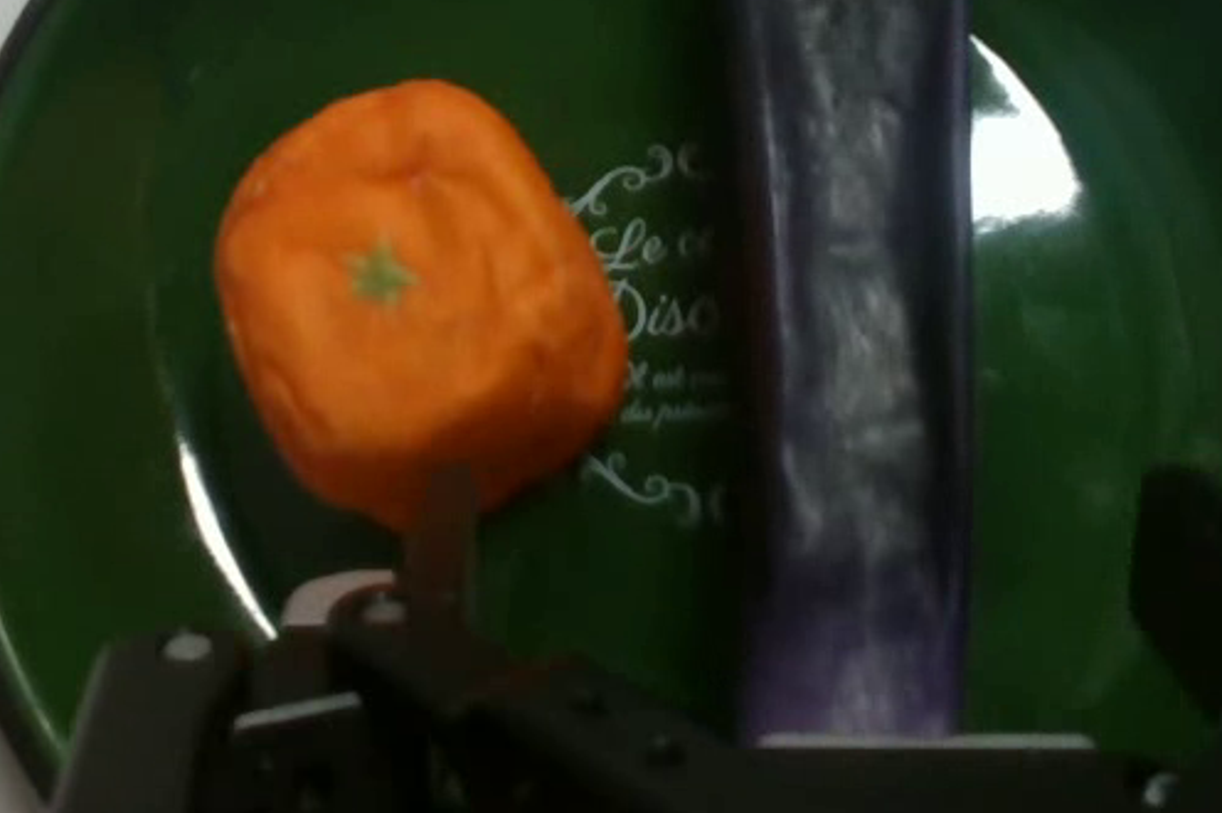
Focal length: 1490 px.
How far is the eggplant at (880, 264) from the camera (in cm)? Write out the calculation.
Real size ~ 3.3 cm
Edge pixels: (740, 268), (967, 263)
Size in the image = sqrt((967 - 740)**2 + (268 - 263)**2) = 227 px
Distance = focal length * real size / size in the image = 1490 * 3.3 / 227 = 21.7 cm
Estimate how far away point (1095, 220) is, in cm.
24.8
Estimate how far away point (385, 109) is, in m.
0.211
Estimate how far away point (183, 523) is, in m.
0.235
